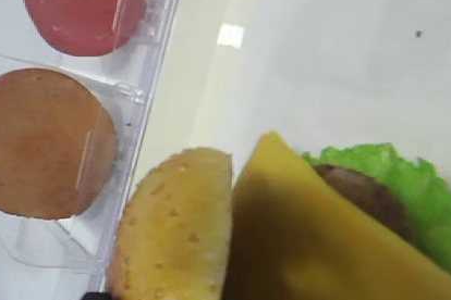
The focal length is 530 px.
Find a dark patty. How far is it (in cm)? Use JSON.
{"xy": [365, 192], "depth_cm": 14.5}
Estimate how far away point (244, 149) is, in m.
0.252
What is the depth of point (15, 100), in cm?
31.4
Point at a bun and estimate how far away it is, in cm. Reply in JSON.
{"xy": [170, 240], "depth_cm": 11.1}
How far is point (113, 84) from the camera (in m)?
0.374
